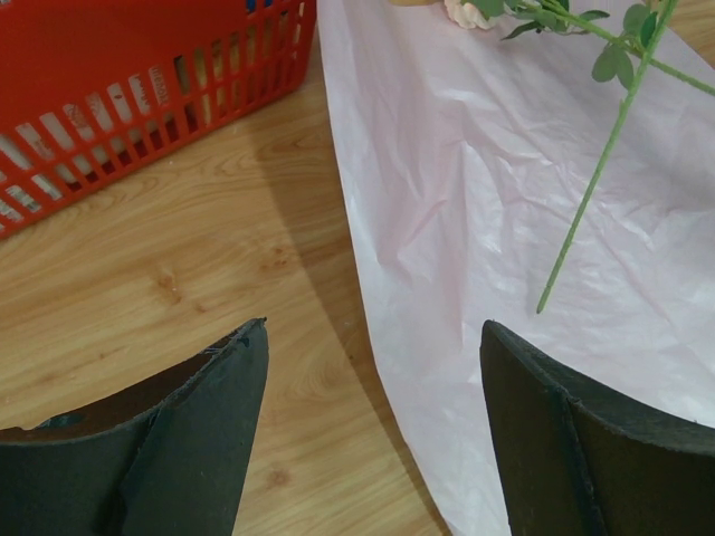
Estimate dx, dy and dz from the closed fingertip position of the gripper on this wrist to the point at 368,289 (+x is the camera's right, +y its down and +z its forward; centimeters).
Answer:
(0.3, -0.4, 18.9)

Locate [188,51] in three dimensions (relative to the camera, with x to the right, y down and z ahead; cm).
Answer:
(-11.8, -15.0, 34.0)

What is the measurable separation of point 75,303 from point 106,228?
0.065m

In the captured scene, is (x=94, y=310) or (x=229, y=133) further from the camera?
(x=229, y=133)

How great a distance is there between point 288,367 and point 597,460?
1.041 feet

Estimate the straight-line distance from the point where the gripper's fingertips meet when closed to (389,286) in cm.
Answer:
19.7

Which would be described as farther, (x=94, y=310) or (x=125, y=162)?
(x=125, y=162)

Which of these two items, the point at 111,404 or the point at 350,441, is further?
the point at 350,441

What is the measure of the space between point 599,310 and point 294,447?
282mm

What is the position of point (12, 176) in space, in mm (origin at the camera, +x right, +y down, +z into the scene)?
(-234, -62, 335)

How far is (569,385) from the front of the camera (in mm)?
92

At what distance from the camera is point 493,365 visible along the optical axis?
0.132 metres

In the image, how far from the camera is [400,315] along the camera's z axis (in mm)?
352

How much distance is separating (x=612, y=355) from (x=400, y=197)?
226 millimetres

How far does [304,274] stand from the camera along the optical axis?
40.2 centimetres

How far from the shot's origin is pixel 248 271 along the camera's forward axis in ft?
1.306

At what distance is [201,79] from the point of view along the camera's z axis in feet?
1.234

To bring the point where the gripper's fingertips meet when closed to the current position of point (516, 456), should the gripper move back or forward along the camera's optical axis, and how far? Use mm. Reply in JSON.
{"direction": "back", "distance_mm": 40}

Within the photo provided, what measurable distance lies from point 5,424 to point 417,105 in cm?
41.1

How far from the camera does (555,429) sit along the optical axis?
86 mm

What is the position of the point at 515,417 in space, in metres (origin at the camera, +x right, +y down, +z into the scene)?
(0.037, 0.035, 0.111)

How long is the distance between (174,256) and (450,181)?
9.45 inches

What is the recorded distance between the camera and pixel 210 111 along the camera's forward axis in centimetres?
41.3

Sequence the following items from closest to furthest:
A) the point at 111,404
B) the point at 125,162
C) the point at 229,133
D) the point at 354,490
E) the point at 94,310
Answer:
the point at 111,404 → the point at 354,490 → the point at 94,310 → the point at 125,162 → the point at 229,133

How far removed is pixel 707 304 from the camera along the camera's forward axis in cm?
41.9

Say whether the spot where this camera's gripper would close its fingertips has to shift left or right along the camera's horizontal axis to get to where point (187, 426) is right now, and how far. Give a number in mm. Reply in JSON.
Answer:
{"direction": "left", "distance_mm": 35}

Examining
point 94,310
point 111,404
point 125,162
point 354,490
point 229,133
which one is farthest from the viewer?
point 229,133
